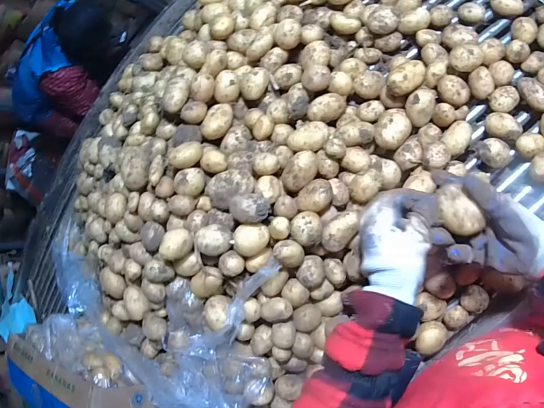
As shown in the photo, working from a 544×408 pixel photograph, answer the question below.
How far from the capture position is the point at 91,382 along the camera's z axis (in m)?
0.645

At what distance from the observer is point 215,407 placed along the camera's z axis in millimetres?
564

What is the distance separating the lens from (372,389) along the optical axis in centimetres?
34.9

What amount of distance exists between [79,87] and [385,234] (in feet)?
4.400

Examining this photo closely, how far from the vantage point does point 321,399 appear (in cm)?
34.7

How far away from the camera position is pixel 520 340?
340 mm

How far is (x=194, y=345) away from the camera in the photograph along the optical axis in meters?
0.574

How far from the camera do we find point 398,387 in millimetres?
385

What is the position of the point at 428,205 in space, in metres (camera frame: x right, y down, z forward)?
(0.173, 0.000, 0.371)

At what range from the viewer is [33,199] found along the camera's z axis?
215.5cm

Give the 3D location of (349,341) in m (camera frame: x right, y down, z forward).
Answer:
(0.078, 0.145, 0.351)

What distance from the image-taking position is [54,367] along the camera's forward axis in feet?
2.254

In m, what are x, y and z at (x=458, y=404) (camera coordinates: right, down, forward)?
(0.134, 0.153, 0.213)

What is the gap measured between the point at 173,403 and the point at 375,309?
0.504m
